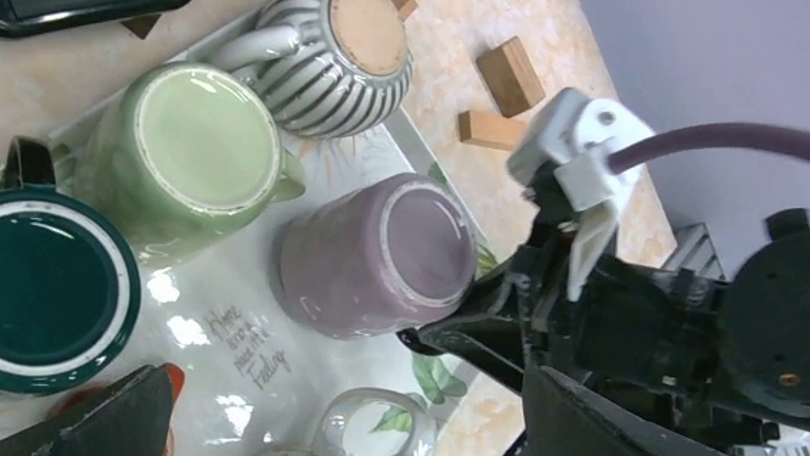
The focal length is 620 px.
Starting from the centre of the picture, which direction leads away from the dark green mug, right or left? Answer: Right
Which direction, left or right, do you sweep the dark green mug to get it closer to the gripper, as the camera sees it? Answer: Right
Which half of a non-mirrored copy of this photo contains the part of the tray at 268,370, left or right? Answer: Left
